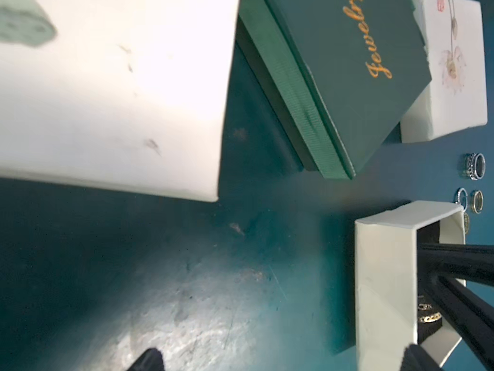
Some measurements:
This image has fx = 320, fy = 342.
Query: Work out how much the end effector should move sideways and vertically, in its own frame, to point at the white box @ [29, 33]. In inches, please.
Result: Move the gripper 2.2 inches left and 3.1 inches up.
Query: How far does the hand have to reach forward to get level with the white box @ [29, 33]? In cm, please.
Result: 1.2 centimeters from the fingertips.
